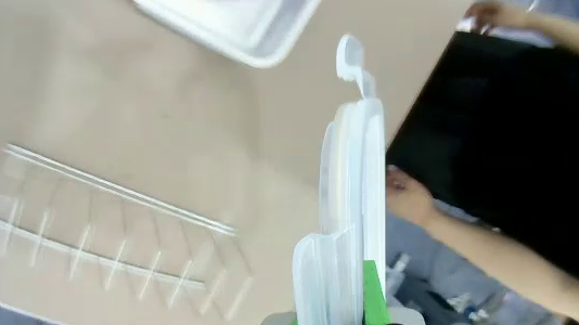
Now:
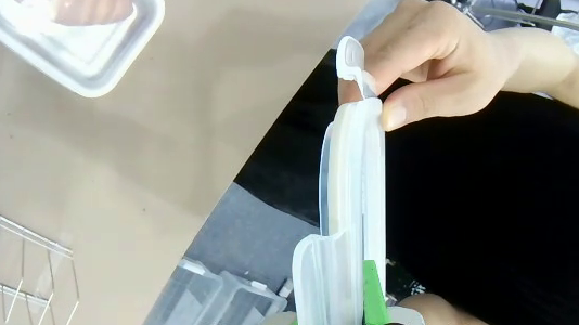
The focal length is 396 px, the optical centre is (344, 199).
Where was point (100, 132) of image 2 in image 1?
[263, 105]
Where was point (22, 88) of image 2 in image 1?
[176, 65]
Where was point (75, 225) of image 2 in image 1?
[239, 201]
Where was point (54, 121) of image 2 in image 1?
[214, 96]
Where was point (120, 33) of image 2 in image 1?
[276, 3]
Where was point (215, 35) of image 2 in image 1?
[364, 4]
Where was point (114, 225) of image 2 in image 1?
[279, 198]
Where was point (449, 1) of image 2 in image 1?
out of view
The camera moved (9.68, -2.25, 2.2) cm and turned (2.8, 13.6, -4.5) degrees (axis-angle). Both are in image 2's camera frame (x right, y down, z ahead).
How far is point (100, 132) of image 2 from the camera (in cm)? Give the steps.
Match in image 1: (263, 105)
Lens distortion: too large to triangulate
Depth: about 40.3 cm
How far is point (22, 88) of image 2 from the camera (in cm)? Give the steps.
Match in image 1: (176, 65)
Lens distortion: too large to triangulate
Depth: about 31.4 cm
